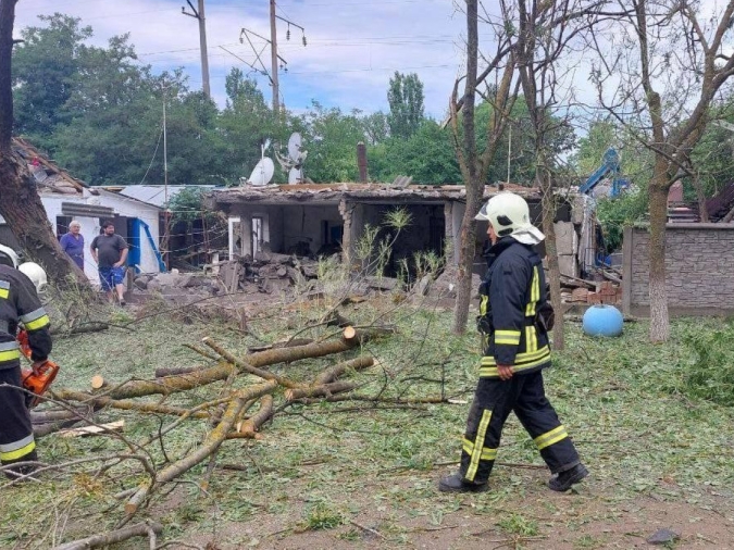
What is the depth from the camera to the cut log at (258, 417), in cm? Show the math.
Edges: (272, 397), (238, 433)
Physical span across the view ≈ 34.8 cm
Span in the image = √((272 - 238)² + (433 - 397)²) = 50 px
Focal length ≈ 690 px
Depth = focal length × physical span / span in the image = 690 × 34.8 / 50 = 480.2 cm
